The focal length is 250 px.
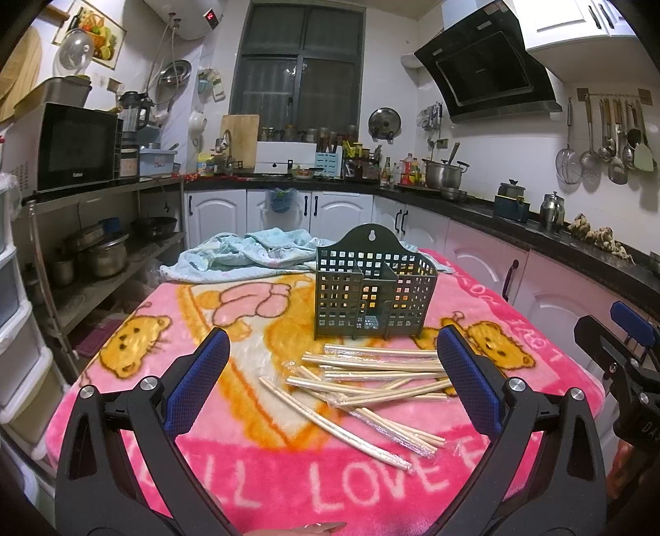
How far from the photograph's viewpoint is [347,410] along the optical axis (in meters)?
0.24

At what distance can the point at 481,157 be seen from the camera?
50.47 inches

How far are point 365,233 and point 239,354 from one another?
0.26 metres

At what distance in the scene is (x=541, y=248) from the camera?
45.3cm

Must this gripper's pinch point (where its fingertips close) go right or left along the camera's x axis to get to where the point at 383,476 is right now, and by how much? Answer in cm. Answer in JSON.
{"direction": "right", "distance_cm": 4.8}

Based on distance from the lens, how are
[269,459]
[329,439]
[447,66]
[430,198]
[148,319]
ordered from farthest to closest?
[447,66] > [430,198] > [148,319] > [329,439] > [269,459]

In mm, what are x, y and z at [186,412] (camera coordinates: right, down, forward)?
(-48, 50, 63)

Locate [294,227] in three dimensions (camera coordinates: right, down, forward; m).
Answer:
(-0.226, -0.225, 1.607)

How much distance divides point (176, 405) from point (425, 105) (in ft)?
7.94

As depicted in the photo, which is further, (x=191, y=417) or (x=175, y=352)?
(x=175, y=352)

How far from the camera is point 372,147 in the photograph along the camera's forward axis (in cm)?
202.7

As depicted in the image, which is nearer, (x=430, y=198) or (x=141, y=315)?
(x=141, y=315)

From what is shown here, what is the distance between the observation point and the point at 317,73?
1837 mm

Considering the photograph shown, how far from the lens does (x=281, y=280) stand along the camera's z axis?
0.55 metres

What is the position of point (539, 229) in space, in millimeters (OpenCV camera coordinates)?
(663, -106, 594)

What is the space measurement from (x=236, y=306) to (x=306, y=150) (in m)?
1.83

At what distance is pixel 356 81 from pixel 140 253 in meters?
2.15

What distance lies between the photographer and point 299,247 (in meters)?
0.62

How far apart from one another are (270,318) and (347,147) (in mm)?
1820

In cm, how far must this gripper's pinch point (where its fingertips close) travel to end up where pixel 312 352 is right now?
22.6

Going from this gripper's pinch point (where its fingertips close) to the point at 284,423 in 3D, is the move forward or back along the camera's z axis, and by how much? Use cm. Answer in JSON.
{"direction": "forward", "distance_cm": 8.8}

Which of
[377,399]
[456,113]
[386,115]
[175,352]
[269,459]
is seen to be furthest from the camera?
[386,115]

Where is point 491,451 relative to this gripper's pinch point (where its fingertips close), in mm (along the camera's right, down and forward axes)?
(42, 14, -89)

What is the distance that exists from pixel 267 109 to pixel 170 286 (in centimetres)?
203.4

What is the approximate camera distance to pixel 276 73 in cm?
181.6

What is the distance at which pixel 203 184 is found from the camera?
140.2 cm
